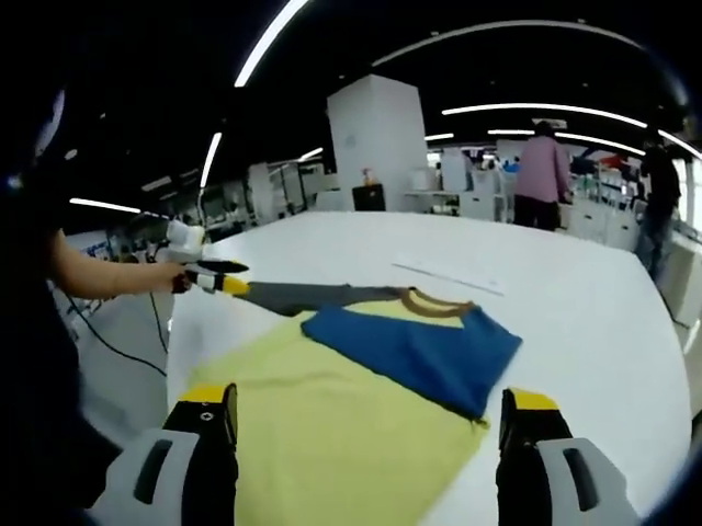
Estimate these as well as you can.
Operator: Now determine: the point at (362, 385) or the point at (452, 246), which is farther from the camera? Answer in JSON.
Robot: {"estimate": "point at (452, 246)"}
Operator: Now determine: the point at (359, 209) or the point at (289, 256), which is farther from the camera? Answer in JSON.
Robot: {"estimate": "point at (359, 209)"}
Operator: Now determine: the point at (203, 412) or the point at (396, 201), which is farther from the camera? Answer in JSON.
Robot: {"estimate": "point at (396, 201)"}
Operator: Can you tell how far the point at (361, 481) is from the camera? (in mm) Answer in JSON.
Robot: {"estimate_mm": 146}
Operator: What is the true 3D distance from the point at (361, 481) to the point at (396, 201)? (in mm) Answer in JSON.
Robot: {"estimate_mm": 3148}
Operator: Give me the direct distance from the point at (362, 385) to the point at (203, 412). (in mm) Answer in JSON.
Robot: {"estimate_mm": 211}
